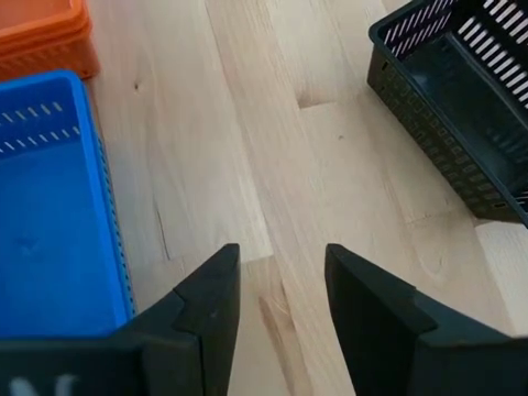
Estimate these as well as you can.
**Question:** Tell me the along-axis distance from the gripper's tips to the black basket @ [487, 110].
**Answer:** about 18.3 cm

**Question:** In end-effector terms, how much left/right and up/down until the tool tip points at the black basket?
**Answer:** right: 16.8 cm, up: 2.4 cm

